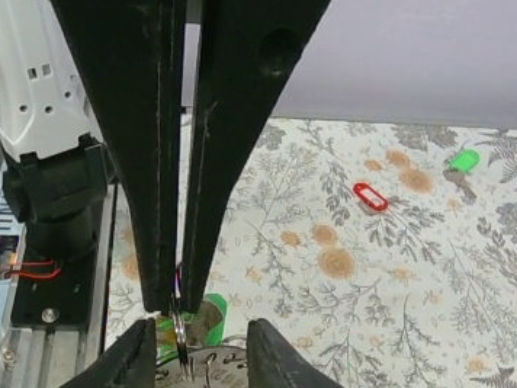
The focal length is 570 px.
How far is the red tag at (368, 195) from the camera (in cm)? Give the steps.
Real span ~ 4.4 cm
Endpoints: (355, 184), (384, 208)
Apparent span = sqrt((384 - 355)**2 + (208 - 184)**2) = 38 px
Distance from the camera = focal length * real span / apparent span = 570 * 4.4 / 38 = 66.0 cm
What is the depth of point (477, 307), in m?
0.572
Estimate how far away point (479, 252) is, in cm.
62.2
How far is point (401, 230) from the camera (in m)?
0.634
